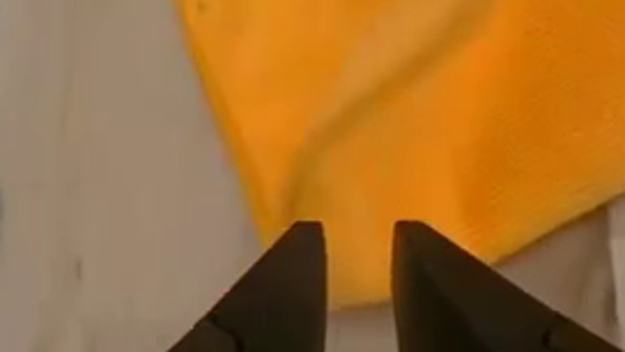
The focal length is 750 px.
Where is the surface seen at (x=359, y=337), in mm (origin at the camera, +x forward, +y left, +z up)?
(181, -11, -38)

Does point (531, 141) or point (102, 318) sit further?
point (102, 318)

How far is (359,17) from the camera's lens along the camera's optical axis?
20.0cm

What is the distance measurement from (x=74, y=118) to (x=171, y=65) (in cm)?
3.5

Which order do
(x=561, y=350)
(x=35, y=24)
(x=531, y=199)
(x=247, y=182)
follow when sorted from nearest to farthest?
1. (x=561, y=350)
2. (x=531, y=199)
3. (x=247, y=182)
4. (x=35, y=24)

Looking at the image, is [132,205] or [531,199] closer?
[531,199]

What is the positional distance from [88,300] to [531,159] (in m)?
0.123

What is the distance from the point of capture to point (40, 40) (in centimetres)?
23.9

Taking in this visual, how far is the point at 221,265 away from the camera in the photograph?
0.197 m

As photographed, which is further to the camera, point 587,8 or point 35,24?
point 35,24

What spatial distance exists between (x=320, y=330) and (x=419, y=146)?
10.4cm

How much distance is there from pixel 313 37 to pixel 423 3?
3.1cm

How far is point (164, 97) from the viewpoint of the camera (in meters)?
0.217

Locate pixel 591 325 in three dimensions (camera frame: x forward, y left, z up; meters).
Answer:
(0.166, -0.061, -0.032)

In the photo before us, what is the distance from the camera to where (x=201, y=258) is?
7.86 inches

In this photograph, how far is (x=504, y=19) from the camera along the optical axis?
0.605 feet

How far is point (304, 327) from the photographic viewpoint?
2.92 inches

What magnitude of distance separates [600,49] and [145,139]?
125mm

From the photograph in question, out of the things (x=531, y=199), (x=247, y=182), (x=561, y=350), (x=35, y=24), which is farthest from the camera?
(x=35, y=24)

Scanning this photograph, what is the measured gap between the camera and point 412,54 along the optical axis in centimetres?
19.0

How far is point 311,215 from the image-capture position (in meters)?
0.186

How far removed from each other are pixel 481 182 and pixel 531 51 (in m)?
0.035

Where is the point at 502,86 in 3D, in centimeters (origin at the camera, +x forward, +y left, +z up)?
(18.0, -4.6, 2.2)
